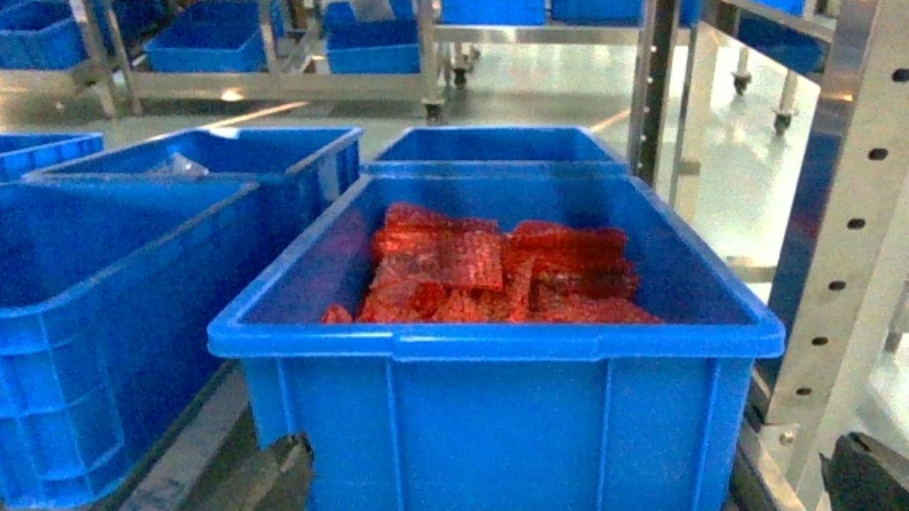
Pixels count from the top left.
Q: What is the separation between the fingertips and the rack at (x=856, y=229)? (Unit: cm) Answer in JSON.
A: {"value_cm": 41.7}
